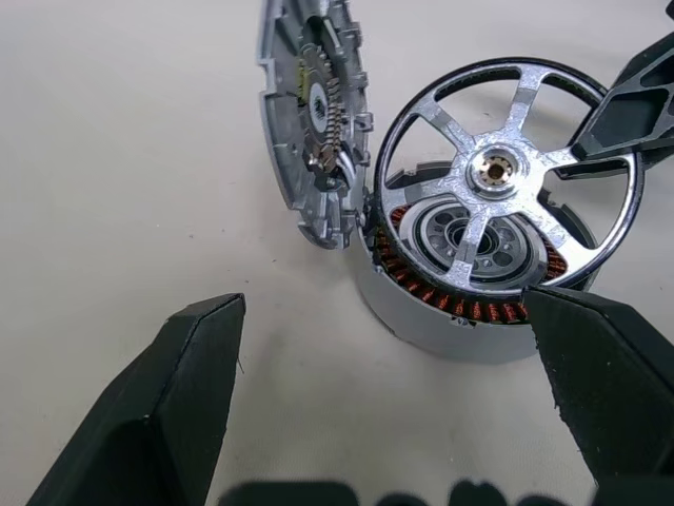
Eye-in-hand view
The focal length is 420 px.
### how far away is the spoked rotor @ column 453, row 132 from the camera in this shot
[cm]
14 cm

### From this vantage point, how far off is the spot at column 383, row 310? [cm]
14 cm

### Give me the range from the camera to the motor housing @ column 422, row 316. [cm]
13 cm

### Distance of the spot at column 554, row 366 from the lens? [cm]
9 cm

### What's the distance from my viewpoint to the spot at column 303, row 188? [cm]
10 cm

### Which one's nearer, the spot at column 389, row 409 or the spot at column 613, row 454?
the spot at column 613, row 454

### How far off is the spot at column 328, row 203 from whoever took this picture? [cm]
12 cm

